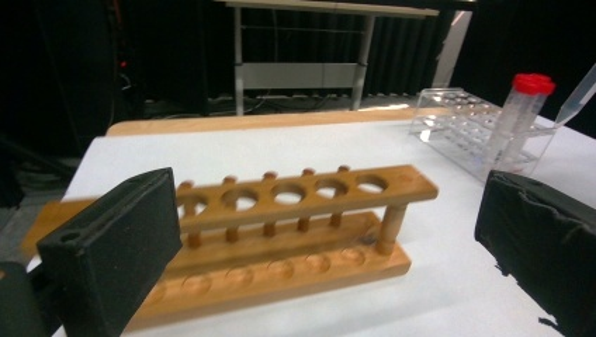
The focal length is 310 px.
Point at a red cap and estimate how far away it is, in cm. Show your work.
Position in the image: (533, 84)
Opposite edges: (513, 84), (554, 84)
Apparent size = 554 - 513 = 41 px
True size ≈ 4.4 cm
Distance = focal length × true size / apparent size = 310 × 4.4 / 41 = 33.3 cm
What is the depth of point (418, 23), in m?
2.271
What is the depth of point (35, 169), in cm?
128.4
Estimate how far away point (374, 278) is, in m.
0.241
